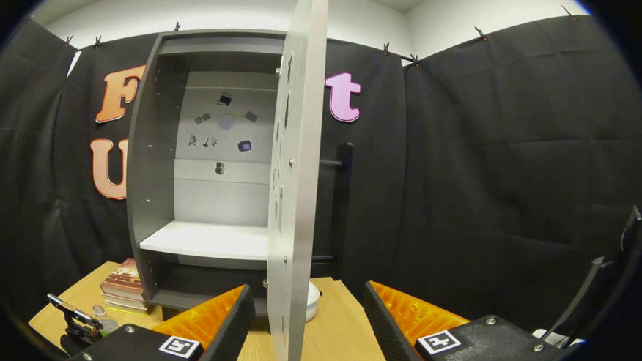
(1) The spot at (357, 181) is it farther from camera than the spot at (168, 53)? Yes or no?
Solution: yes
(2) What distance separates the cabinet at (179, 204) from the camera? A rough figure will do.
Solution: Somewhere near 74 cm.
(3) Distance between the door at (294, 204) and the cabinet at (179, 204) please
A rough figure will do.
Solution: Looks like 74 cm.
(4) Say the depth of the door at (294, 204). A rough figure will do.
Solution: The depth is 19 cm.
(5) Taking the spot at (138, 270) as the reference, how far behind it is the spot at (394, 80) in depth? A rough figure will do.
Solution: It's 70 cm deeper.
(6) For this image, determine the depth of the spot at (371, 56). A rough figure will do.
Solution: I'd estimate 112 cm.
